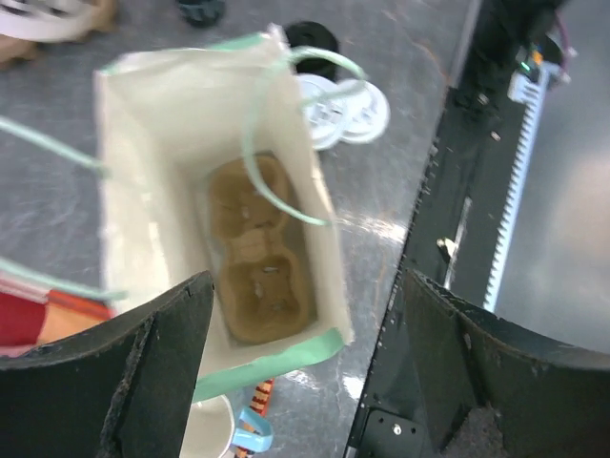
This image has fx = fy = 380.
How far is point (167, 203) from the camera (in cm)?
30.6
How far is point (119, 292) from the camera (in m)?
0.215
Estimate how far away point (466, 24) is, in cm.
53.9
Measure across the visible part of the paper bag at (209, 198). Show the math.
True size ≈ 21.7 cm
Opposite edges: (179, 49), (247, 384)
Apparent size = √((247 − 179)² + (384 − 49)²) = 342 px
